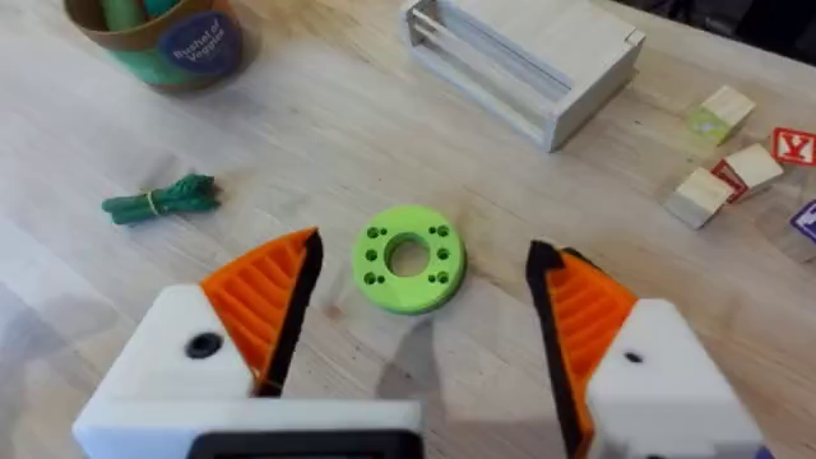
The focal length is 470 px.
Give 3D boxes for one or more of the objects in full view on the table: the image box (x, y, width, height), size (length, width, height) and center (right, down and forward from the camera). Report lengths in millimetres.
1. wooden letter block: [664, 168, 69, 61]; [32, 30, 31]; [220, -22, 354] mm
2. wooden letter block: [711, 144, 73, 59]; [34, 32, 31]; [257, -40, 355] mm
3. green round disc: [352, 205, 113, 109]; [86, 83, 20]; [2, 26, 376] mm
4. wooden letter block: [687, 85, 69, 60]; [32, 32, 30]; [254, -92, 377] mm
5. green twine bundle: [102, 173, 117, 51]; [102, 26, 29]; [-222, -23, 427] mm

